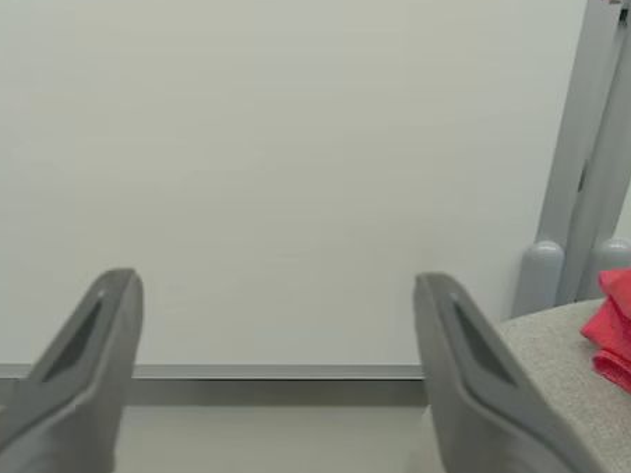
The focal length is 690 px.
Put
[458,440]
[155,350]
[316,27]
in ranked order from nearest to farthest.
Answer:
1. [458,440]
2. [316,27]
3. [155,350]

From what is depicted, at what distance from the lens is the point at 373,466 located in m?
0.735

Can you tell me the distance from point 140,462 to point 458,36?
530 millimetres

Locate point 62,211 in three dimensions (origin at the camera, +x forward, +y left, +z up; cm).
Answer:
(64.5, 24.6, 2.4)

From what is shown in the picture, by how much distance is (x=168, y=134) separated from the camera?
0.614 metres

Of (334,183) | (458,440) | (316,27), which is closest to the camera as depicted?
(458,440)

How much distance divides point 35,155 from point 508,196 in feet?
1.466

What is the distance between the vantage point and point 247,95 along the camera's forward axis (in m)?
0.603

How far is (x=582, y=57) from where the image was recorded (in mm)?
610

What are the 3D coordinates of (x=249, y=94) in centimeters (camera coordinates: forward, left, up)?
(60.2, 5.9, 12.6)

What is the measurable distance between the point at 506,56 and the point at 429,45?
0.223ft

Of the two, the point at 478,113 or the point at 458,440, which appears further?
the point at 478,113

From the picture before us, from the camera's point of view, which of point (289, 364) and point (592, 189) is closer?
point (592, 189)

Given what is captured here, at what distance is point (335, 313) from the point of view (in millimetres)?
723

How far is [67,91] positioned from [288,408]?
1.432 ft

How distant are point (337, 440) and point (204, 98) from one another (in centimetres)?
40.4

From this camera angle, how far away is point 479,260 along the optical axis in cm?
70.0

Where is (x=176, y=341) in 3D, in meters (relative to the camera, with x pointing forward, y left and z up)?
(0.728, 0.150, -0.113)

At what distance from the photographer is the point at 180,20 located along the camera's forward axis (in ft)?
1.860

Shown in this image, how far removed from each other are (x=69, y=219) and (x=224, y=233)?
0.152 m

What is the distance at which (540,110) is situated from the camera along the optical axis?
63.0 cm

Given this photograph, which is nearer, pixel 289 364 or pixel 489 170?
pixel 489 170

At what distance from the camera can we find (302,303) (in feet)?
2.340
